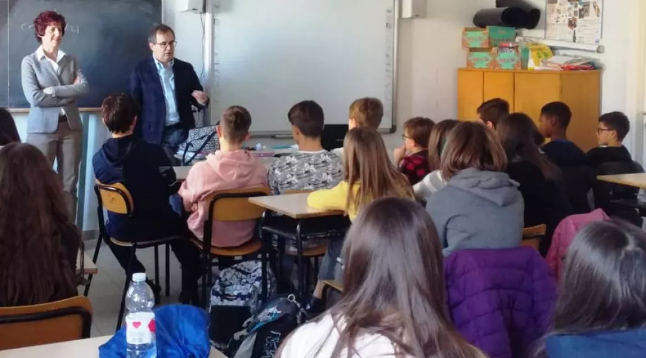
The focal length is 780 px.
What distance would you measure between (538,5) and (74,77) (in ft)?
13.9

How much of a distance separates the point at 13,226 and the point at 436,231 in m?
1.43

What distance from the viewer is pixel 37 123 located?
5.46 metres

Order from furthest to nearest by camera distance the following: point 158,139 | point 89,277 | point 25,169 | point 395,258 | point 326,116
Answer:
point 326,116
point 158,139
point 89,277
point 25,169
point 395,258

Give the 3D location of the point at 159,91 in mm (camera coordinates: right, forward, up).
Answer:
(-1197, 5723, 639)

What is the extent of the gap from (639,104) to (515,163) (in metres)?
3.22

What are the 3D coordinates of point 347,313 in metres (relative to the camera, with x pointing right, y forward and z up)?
(0.05, 1.48, -0.25)

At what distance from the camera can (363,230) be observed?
1518 millimetres

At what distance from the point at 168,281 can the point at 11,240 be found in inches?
98.2

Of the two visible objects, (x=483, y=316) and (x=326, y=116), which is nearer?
(x=483, y=316)

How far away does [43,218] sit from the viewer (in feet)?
7.99

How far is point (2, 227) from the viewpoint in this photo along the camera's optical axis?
237cm

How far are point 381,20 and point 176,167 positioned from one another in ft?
9.55

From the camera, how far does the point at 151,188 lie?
13.7ft

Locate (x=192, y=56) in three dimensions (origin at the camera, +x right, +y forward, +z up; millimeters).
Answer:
(-1041, 6254, 979)

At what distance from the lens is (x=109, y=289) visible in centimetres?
487

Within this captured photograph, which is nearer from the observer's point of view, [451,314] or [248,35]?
[451,314]

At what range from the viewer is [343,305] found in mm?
1497

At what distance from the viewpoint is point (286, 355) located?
154cm

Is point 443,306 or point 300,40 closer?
point 443,306

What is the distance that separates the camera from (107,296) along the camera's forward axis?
15.5 ft

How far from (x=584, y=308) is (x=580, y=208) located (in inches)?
124

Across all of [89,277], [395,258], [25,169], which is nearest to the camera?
[395,258]
